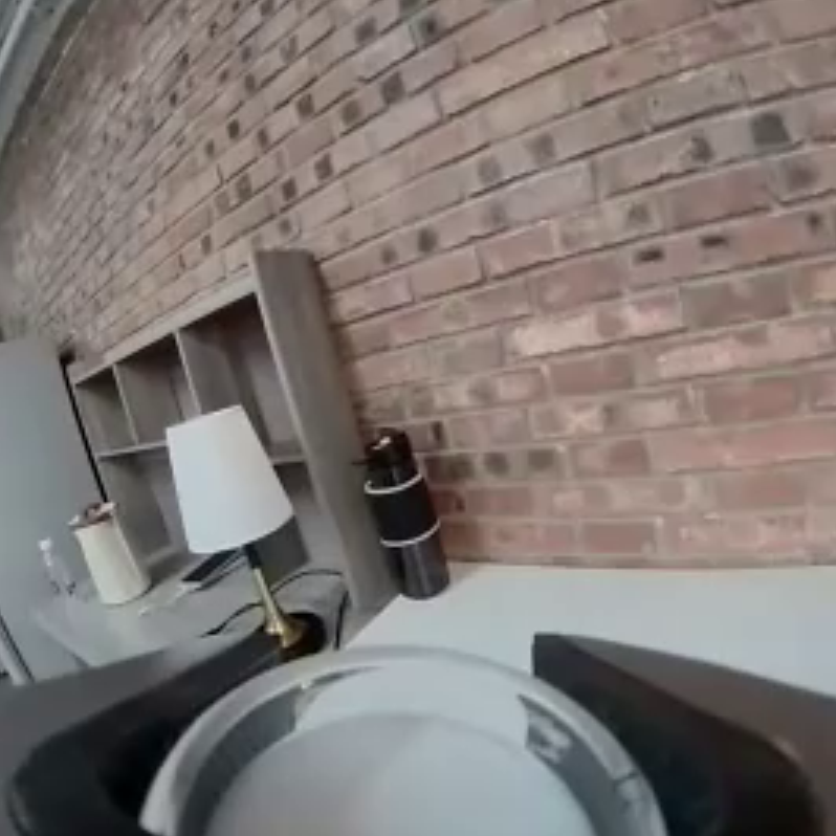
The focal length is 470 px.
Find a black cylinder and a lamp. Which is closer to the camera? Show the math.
Black cylinder: pixel (400, 501), depth ≈ 67.5 cm
Lamp: pixel (234, 501), depth ≈ 60.2 cm
Depths: 60.2 < 67.5
Answer: lamp
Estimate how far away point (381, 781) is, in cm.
7.6
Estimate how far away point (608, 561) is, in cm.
63.9
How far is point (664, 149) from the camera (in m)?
0.46
